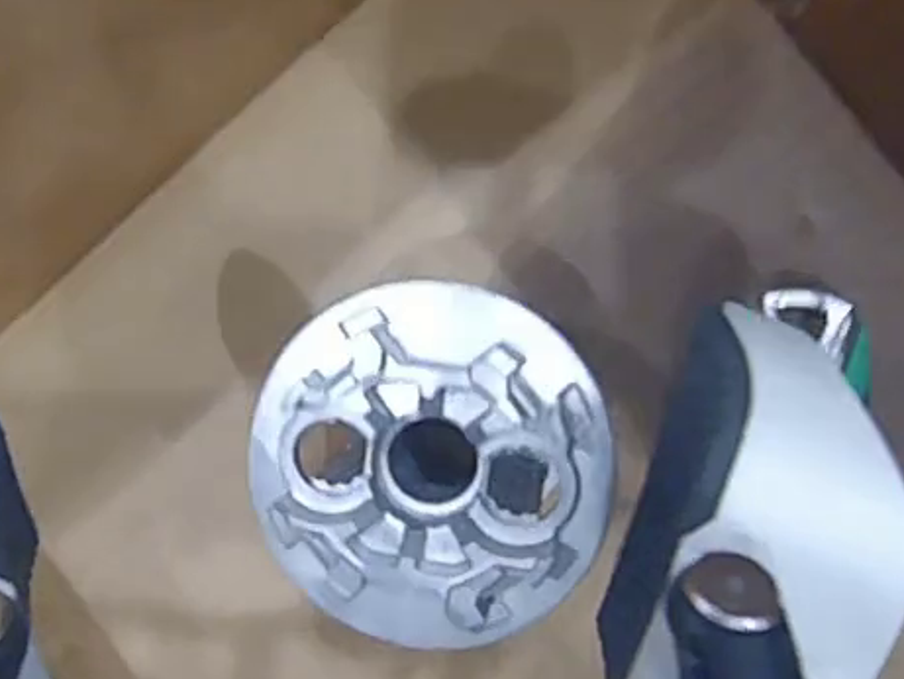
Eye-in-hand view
will need to grip the round silver disc at column 432, row 462, how wide is it
Report lengths in m. Digits only.
Answer:
0.059
Camera distance of the round silver disc at column 432, row 462, in m? Digits only.
Answer:
0.156
